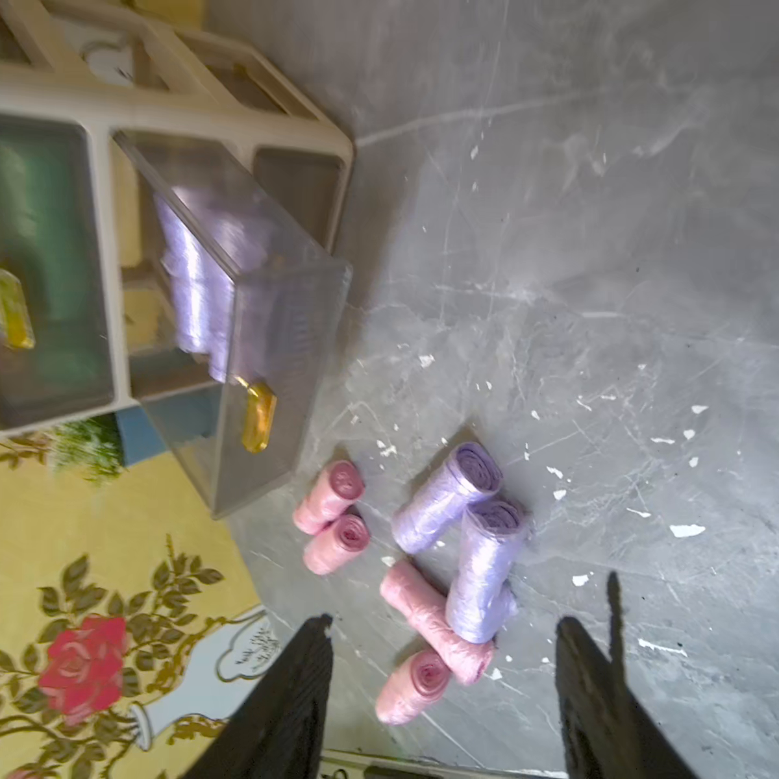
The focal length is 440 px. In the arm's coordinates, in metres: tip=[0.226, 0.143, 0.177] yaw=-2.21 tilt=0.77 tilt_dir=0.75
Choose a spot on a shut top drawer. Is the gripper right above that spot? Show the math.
Shut top drawer: at (32, 256)
Going straight down, the gripper lands at: (682, 413)
Gap right in the picture ≈ -0.271 m
Gap up in the picture ≈ 0.065 m
Picture right, in the arm's axes = (cos(yaw), sin(yaw)) = (cos(-2.21), sin(-2.21)) = (-0.597, -0.803)
Picture up, in the arm's axes = (-sin(yaw), cos(yaw)) = (0.803, -0.597)
Move = gap right · picture right + gap up · picture up = -0.271 · (-0.597, -0.803) + 0.065 · (0.803, -0.597) = (0.214, 0.179) m
Target = tip + move = (0.226, 0.143) + (0.214, 0.179) = (0.440, 0.322) m
Distance to move = √(0.214² + 0.179²) = 0.279 m
Lined up (within 0.02 m)? 0.279 ≥ 0.02, so no
